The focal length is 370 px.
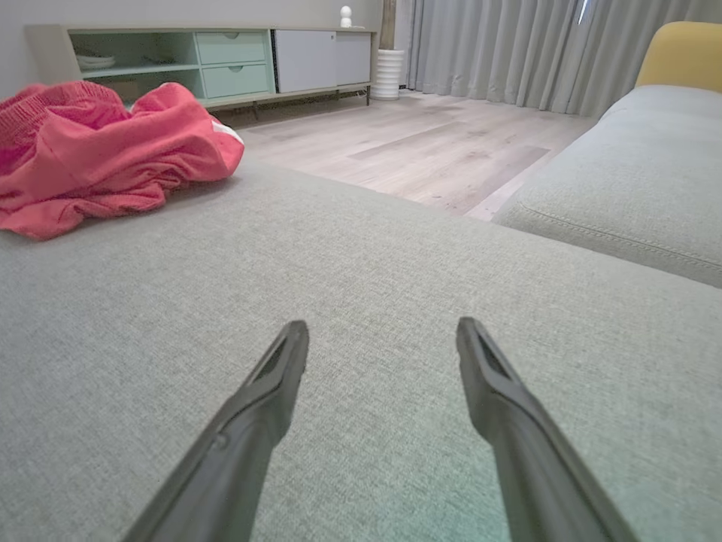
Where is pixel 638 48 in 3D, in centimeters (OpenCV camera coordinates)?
(203.3, -163.8, 268.1)

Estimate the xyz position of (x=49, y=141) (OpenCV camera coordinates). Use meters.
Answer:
(-0.219, -0.091, 0.269)

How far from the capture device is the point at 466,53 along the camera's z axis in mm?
3433

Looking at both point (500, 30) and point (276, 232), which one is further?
point (500, 30)

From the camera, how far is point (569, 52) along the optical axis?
2954 mm

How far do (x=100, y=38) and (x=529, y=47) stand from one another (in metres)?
3.019

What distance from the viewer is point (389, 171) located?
1659 mm

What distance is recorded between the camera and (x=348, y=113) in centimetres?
270.6

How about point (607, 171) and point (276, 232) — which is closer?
point (276, 232)

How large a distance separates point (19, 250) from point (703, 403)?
16.55 inches

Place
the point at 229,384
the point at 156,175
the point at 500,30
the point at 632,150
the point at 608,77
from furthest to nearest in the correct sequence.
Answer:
the point at 500,30, the point at 608,77, the point at 632,150, the point at 156,175, the point at 229,384

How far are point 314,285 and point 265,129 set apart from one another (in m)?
2.229

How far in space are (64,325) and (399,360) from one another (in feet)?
0.589

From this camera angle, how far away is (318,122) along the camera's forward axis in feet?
7.943

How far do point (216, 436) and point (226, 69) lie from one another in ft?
7.574

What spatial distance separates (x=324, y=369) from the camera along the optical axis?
0.548ft

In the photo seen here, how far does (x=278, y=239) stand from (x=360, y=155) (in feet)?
5.457

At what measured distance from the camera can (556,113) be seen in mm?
3062

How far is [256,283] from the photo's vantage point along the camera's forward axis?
8.91 inches

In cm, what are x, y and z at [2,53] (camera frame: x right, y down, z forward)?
(-150.0, -91.0, 158.6)

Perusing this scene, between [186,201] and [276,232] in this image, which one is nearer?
[276,232]

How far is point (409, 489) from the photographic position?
0.397 ft

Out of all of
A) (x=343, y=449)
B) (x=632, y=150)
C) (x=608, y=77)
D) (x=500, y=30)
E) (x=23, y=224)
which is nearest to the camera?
(x=343, y=449)
